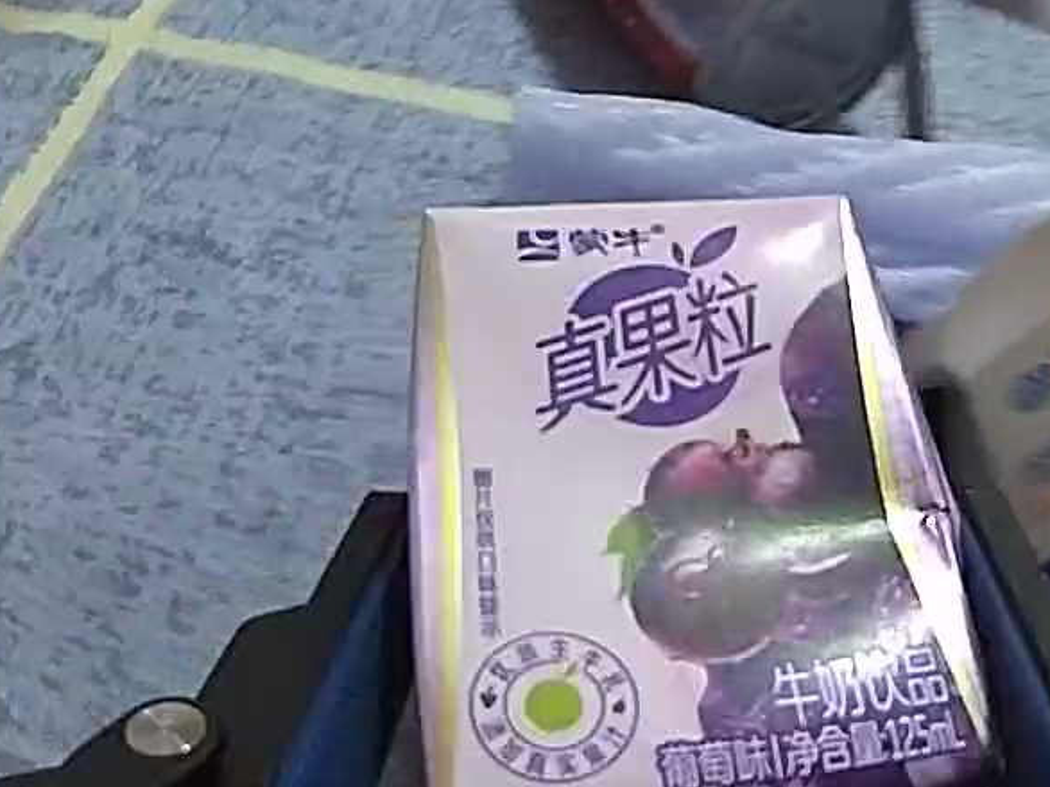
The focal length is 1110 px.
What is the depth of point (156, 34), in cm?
20.7
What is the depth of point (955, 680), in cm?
9.0
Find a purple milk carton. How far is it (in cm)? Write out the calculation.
Location: (688, 583)
Edge pixels: (414, 549), (955, 530)
Apparent size = √((955 − 414)² + (549 − 530)²) = 541 px
Actual size ≈ 5.0 cm
Distance = focal length × actual size ÷ apparent size = 1110 × 5.0 ÷ 541 = 10.3 cm
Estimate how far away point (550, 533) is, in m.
0.097
